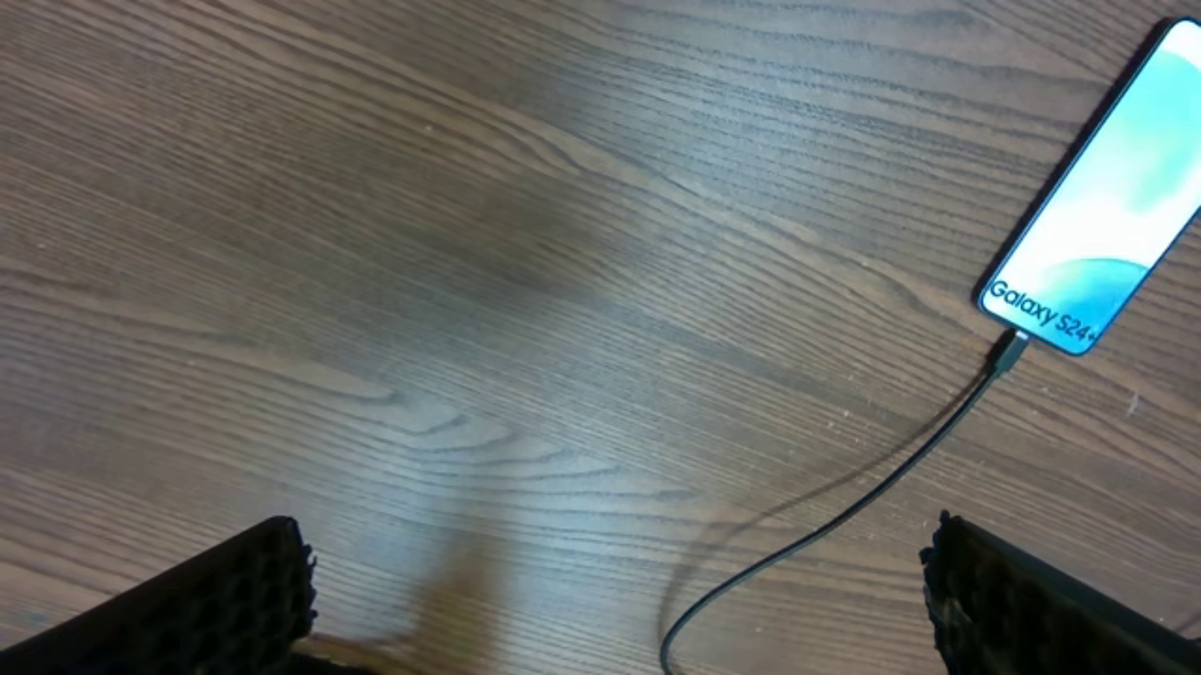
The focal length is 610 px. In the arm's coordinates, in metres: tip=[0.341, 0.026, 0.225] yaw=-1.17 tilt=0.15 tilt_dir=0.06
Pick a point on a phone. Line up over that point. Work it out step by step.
Phone: pixel (1115, 209)
Spot straight below the gripper: (577, 264)
Offset right in the image ≈ 0.274 m
Offset up in the image ≈ 0.033 m
Image right, in the arm's axes = (cos(yaw), sin(yaw)) = (cos(-1.17), sin(-1.17)) = (0.390, -0.921)
Image up, in the arm's axes = (-sin(yaw), cos(yaw)) = (0.921, 0.390)
Move = offset right · image right + offset up · image up = 0.274 · (0.390, -0.921) + 0.033 · (0.921, 0.390) = (0.137, -0.239) m
Target = tip + move = (0.341, 0.026) + (0.137, -0.239) = (0.478, -0.213) m
Distance to move = √(0.137² + (-0.239)²) = 0.275 m
Lined up before moving (within 0.02 m)? 0.275 ≥ 0.02, so no
